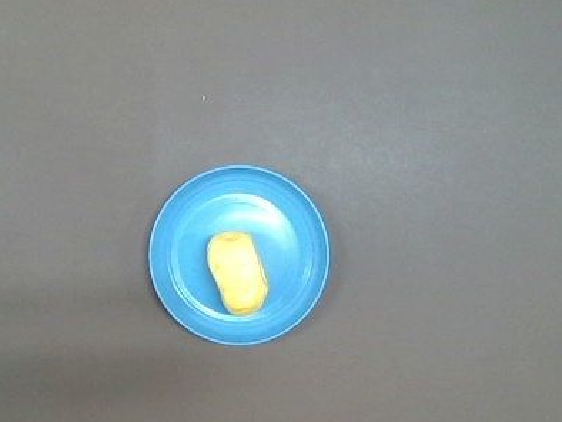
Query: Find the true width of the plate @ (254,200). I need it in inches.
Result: Somewhere near 7.8 in.
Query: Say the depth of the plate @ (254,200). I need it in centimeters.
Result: Approximately 61.4 cm.
